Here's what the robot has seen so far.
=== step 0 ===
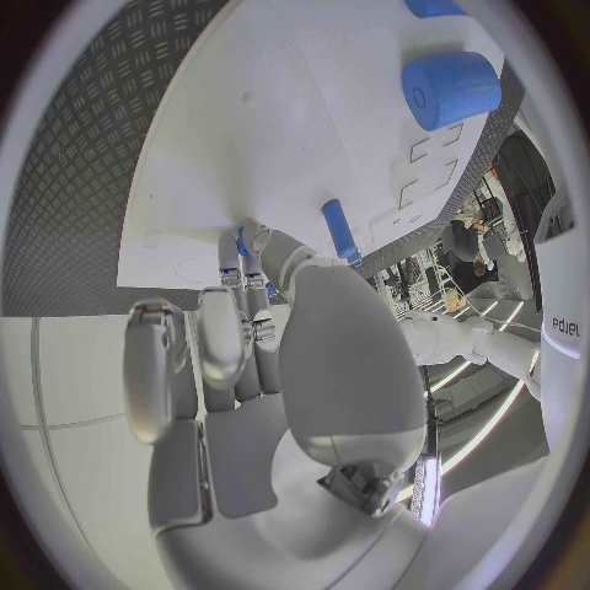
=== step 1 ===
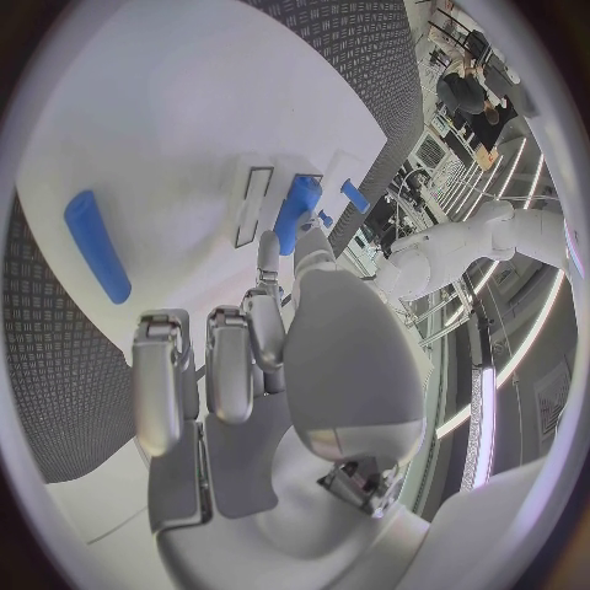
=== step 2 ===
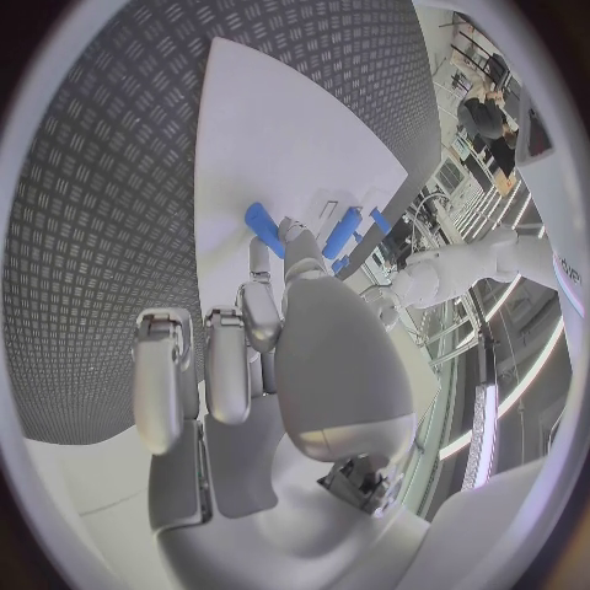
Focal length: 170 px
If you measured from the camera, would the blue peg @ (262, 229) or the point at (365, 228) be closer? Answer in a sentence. The blue peg @ (262, 229) is closer.
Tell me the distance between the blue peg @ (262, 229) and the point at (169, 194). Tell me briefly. Roughly 2.6 inches in a straight line.
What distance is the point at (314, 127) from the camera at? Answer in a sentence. It's 3.6 inches away.
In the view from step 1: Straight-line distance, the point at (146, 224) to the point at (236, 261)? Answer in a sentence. My estimate is 3.8 inches.
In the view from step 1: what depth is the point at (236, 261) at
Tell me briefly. 6.3 inches from the camera.
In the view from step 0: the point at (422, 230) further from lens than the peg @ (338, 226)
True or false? true
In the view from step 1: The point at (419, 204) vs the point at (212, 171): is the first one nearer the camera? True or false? false
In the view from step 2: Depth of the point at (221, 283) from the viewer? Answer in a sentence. It's about 6.0 inches away.
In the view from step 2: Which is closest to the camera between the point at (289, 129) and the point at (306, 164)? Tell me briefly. the point at (289, 129)
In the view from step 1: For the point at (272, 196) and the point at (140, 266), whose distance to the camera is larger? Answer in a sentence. That would be the point at (272, 196).
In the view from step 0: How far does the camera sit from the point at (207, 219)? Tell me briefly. Maybe 4.4 inches.
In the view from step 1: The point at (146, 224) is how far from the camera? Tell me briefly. Maybe 2.6 inches.
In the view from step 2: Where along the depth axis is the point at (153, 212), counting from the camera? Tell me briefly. 2.7 inches, roughly.
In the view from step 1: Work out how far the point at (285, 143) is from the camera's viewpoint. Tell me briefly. Roughly 4.0 inches from the viewpoint.
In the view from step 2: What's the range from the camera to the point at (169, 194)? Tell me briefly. Approximately 2.8 inches.
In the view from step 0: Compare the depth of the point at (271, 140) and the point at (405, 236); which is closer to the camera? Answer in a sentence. That's the point at (271, 140).
